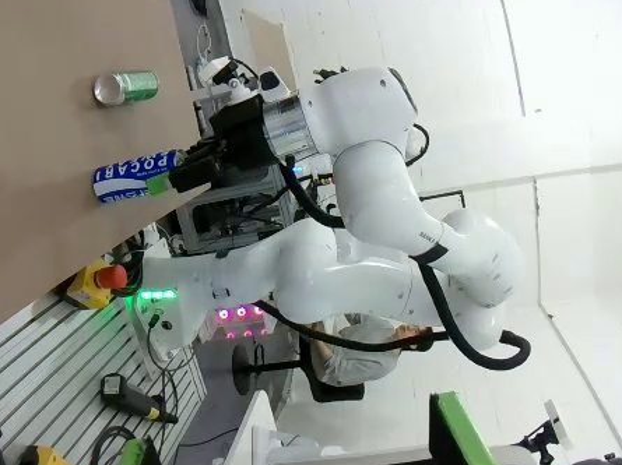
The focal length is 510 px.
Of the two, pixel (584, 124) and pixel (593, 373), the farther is pixel (584, 124).
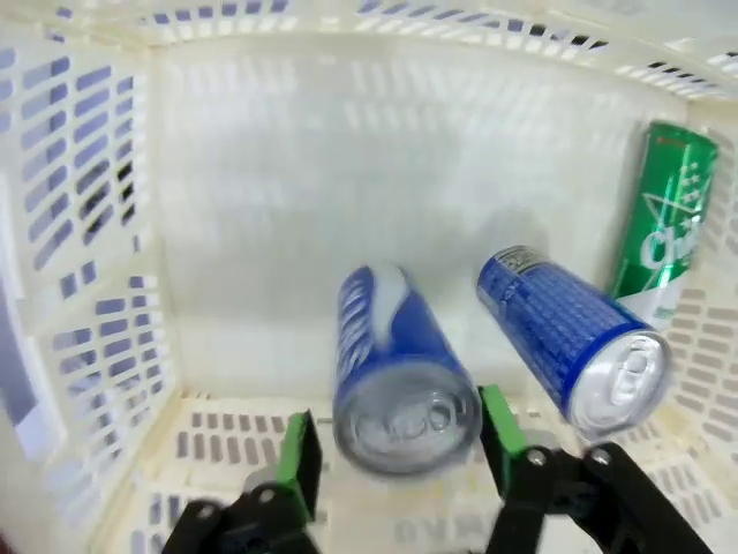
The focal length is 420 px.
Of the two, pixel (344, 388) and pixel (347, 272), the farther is pixel (347, 272).
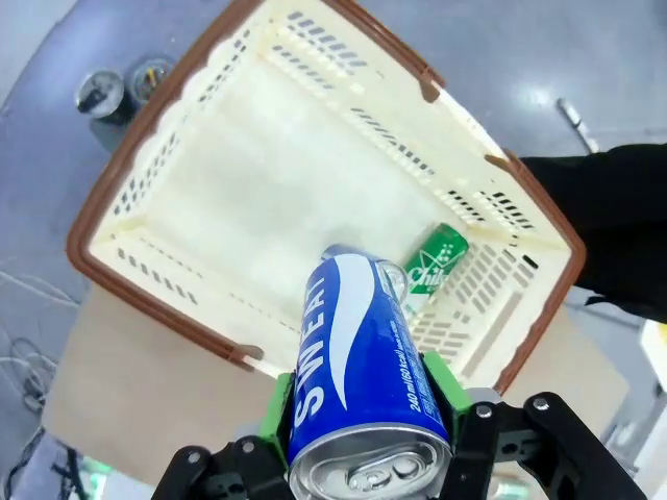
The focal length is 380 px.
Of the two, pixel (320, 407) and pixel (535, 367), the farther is pixel (535, 367).
